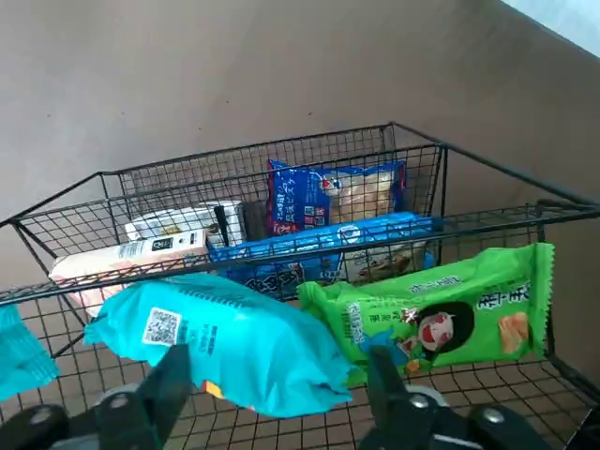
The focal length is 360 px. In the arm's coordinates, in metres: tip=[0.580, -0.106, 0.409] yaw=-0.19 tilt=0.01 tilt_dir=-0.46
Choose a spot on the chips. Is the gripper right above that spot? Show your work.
Chips: pixel (225, 342)
Where the gripper would land: (281, 353)
Gap right in the image ~ -0.023 m
Gap up in the image ~ 0.007 m
Image right, in the arm's axes = (cos(yaw), sin(yaw)) = (cos(-0.19), sin(-0.19)) = (0.982, -0.189)
Image up, in the arm's axes = (-sin(yaw), cos(yaw)) = (0.189, 0.982)
Move = gap right * image right + gap up * image up = -0.023 * (0.982, -0.189) + 0.007 * (0.189, 0.982) = (-0.021, 0.011) m
Goal = tip + move = (0.580, -0.106) + (-0.021, 0.011) = (0.559, -0.095) m
Distance to move = sqrt((-0.021)**2 + 0.011**2) = 0.024 m
Lined up (within 0.02 m)? 0.024 >= 0.02, so no
